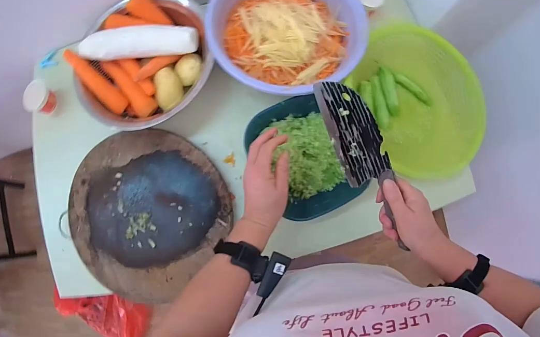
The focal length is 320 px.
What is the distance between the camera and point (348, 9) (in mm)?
571

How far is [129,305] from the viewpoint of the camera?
1.085m

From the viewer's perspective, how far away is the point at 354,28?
57.3 cm

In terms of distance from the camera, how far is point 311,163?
23.53 inches

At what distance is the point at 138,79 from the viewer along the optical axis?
55.1cm

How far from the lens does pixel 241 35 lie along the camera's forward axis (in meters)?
0.586

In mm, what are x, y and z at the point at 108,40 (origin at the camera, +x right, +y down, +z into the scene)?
(-319, -238, 523)

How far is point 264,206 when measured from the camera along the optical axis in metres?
0.448

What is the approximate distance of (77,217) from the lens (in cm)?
55.0

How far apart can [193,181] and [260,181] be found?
178 mm

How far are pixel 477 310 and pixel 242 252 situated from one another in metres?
0.297

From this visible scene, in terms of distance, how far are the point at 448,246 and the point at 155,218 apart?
19.16 inches

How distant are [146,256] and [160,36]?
0.409m

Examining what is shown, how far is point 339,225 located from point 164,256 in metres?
0.353

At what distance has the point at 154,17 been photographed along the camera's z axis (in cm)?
56.0

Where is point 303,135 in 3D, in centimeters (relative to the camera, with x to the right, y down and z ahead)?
(6.2, -6.2, 59.6)

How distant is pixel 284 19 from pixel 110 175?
0.449 metres

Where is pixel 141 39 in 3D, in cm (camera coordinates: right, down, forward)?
(-24.6, -23.5, 52.6)
